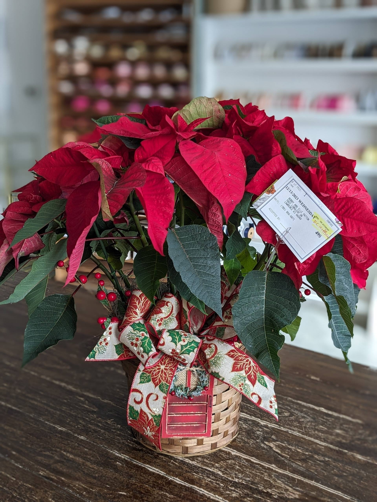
the woven wicker basket z-depth: 44.5 in
the dark green poinsettia leaf located at (265, 314) depth (from camera): 38.1 in
sensor-to-ribbon tail located at (150, 397) distance: 42.0 in
the printed delivery tag range from camera: 38.3 in
